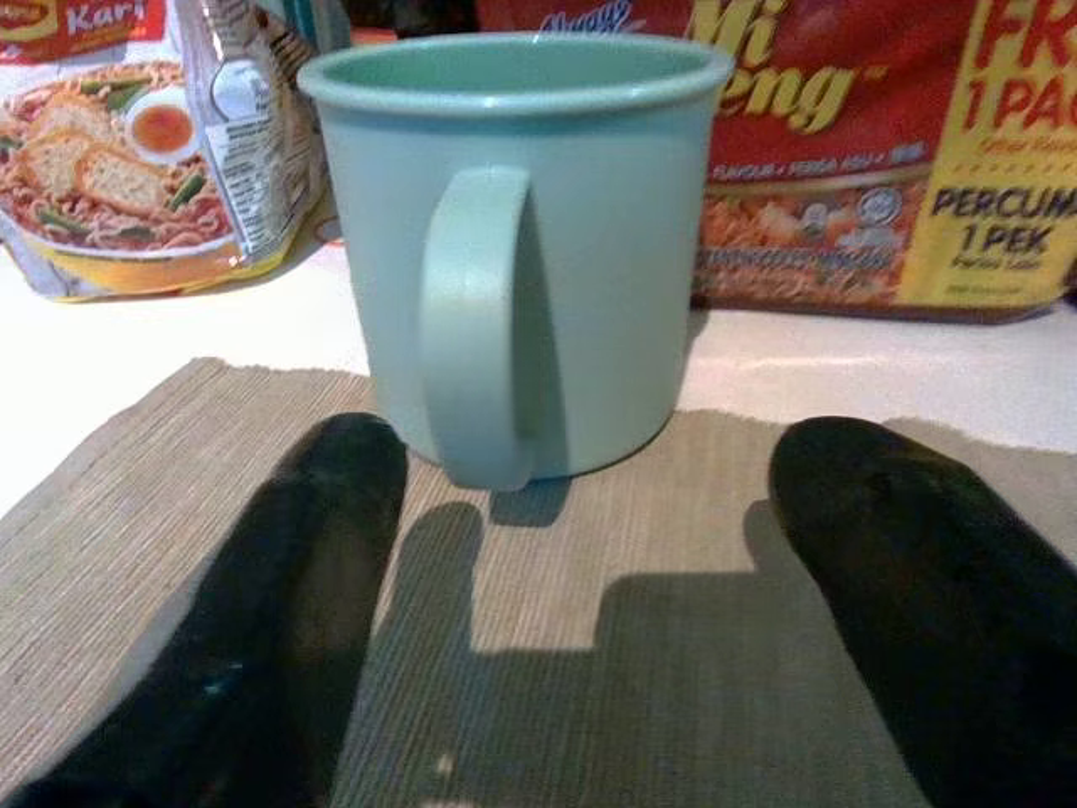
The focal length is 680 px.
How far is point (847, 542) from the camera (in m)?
0.081
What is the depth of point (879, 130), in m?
0.175
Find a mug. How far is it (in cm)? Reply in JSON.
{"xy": [514, 255], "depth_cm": 9.8}
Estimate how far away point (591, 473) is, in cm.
14.7
